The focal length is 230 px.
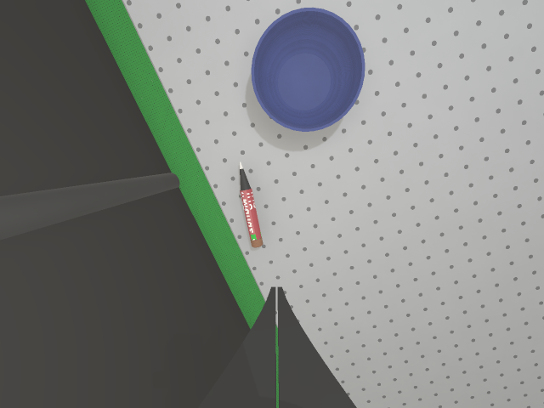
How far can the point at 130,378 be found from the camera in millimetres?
467

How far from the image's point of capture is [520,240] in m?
0.30

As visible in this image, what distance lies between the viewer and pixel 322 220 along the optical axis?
301 mm

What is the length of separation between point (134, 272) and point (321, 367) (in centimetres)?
63.8

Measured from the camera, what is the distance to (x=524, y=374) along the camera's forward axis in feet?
1.12

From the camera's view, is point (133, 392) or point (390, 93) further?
point (133, 392)

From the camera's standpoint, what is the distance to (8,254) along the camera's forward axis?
36.0 cm

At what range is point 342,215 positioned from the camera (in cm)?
29.9

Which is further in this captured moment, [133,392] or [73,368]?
[133,392]

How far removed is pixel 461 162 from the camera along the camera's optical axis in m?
0.28

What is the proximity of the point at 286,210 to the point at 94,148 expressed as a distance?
0.62 m

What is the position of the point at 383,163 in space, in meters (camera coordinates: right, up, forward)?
(0.140, 0.050, 0.285)

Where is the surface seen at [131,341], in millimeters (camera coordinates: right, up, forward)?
(-310, -302, 501)

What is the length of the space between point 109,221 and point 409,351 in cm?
67.8

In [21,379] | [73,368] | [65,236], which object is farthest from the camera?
[65,236]

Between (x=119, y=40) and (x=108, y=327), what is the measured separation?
1.03 m

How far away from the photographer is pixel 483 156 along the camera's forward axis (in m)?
0.28
